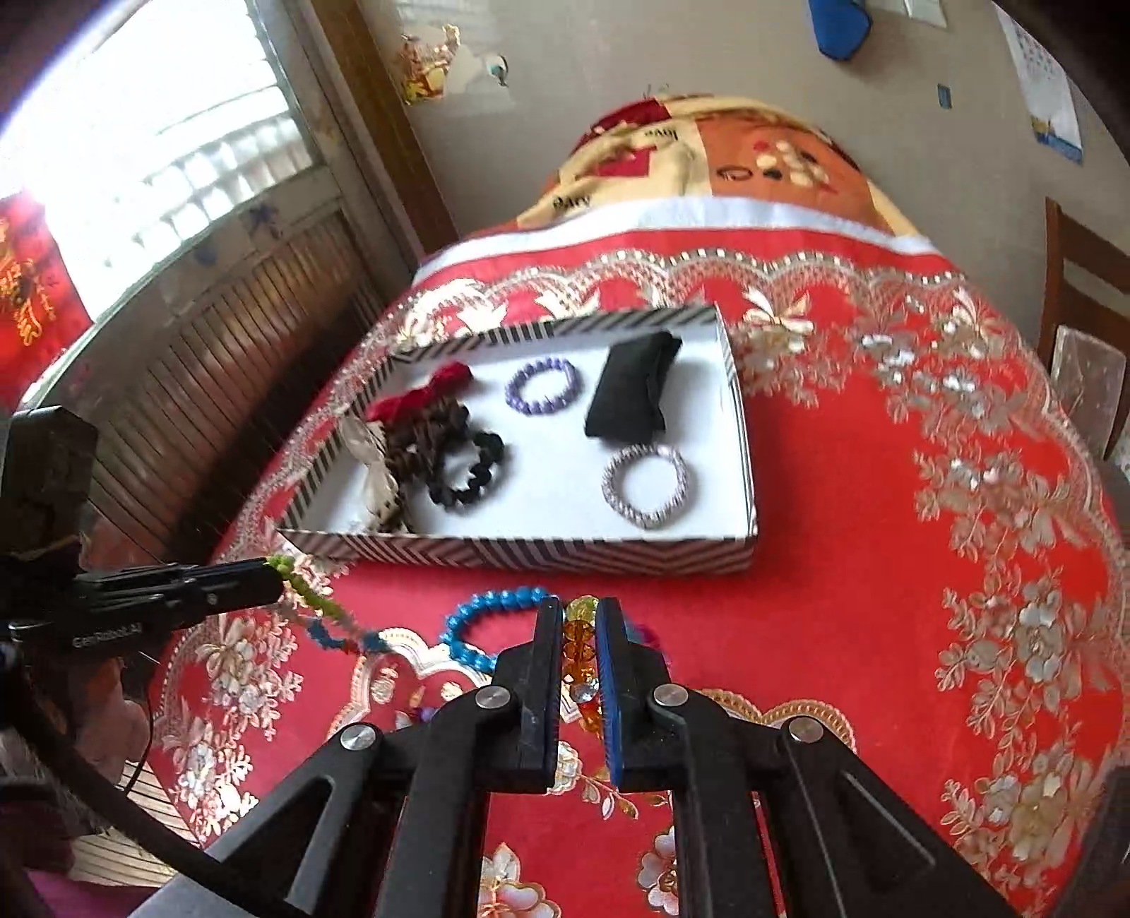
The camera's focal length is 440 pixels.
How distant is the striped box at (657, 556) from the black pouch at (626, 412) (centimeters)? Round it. Just about 11 cm.
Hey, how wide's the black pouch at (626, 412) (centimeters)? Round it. Around 4 cm across.
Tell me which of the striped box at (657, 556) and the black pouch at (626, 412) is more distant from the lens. Farther: the black pouch
